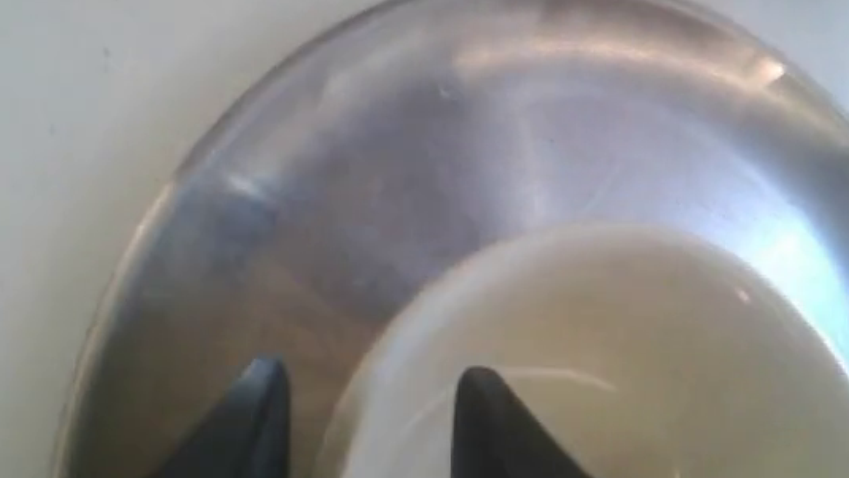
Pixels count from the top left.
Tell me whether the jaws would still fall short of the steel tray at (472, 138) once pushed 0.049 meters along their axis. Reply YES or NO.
YES
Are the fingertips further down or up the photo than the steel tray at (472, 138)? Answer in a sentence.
In the photo, the fingertips appear further down.
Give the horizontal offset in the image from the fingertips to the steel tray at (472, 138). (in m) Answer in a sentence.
To be in line with the steel tray at (472, 138), the fingertips should slide 0.026 meters to the right.
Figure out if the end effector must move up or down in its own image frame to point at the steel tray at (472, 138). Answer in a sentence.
For pointing at the steel tray at (472, 138), the required shift in the wrist image is up.
